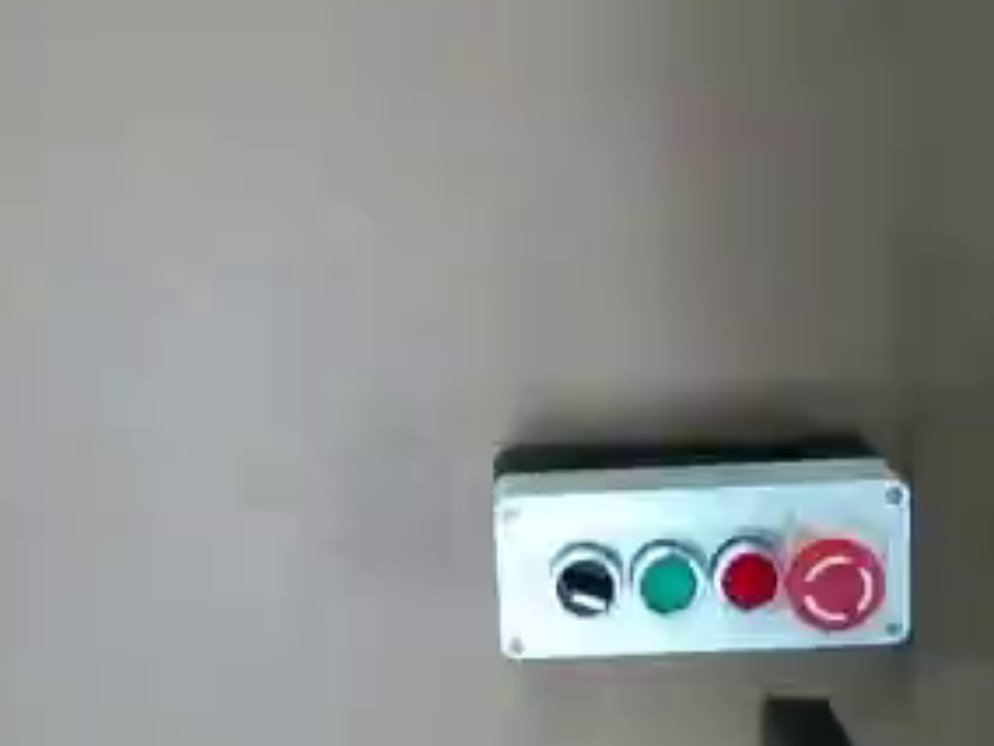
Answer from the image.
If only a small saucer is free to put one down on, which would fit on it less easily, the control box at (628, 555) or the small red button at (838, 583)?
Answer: the control box
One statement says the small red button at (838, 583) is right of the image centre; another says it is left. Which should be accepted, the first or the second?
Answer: the first
